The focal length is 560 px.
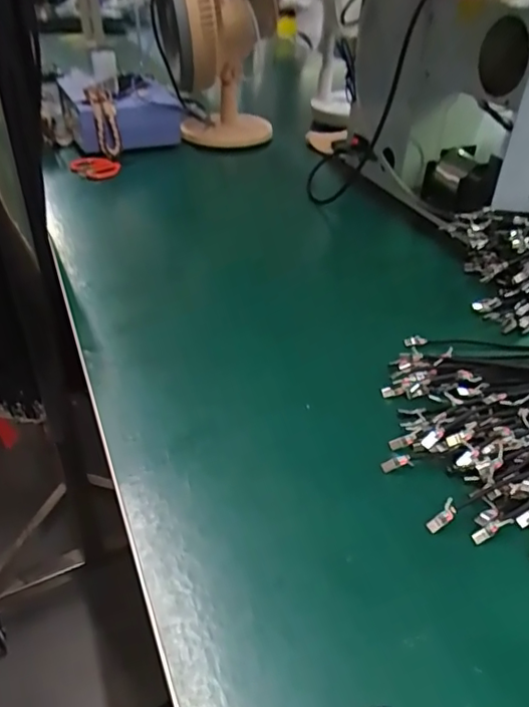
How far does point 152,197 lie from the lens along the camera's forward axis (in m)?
1.052

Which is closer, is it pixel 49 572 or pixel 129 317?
pixel 129 317

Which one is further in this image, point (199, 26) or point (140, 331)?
point (199, 26)

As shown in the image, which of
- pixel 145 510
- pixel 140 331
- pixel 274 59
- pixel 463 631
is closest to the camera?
pixel 463 631

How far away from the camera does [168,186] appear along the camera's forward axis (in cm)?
110.1

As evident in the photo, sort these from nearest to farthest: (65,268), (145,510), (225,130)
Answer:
1. (145,510)
2. (65,268)
3. (225,130)

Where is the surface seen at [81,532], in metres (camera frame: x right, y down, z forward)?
(-0.345, 0.338, 1.023)

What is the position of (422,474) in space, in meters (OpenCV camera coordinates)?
(0.130, 0.102, 0.472)

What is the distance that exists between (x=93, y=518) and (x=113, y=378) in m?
0.566

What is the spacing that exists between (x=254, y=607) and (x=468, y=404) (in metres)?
0.273

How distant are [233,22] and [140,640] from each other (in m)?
1.137

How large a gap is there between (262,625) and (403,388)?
0.897 feet

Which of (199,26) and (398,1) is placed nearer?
(398,1)

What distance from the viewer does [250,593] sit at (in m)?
0.378

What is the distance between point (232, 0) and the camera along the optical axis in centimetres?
102.8

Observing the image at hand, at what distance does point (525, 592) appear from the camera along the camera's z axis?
39.0 centimetres

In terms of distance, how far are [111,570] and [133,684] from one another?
210mm

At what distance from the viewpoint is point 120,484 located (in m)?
0.446

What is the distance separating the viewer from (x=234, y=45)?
3.492ft

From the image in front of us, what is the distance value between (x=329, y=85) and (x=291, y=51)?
2.966 feet

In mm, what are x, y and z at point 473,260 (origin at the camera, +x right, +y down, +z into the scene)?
(268, -117, 759)

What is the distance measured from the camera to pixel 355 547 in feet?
1.358

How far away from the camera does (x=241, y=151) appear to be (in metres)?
1.140
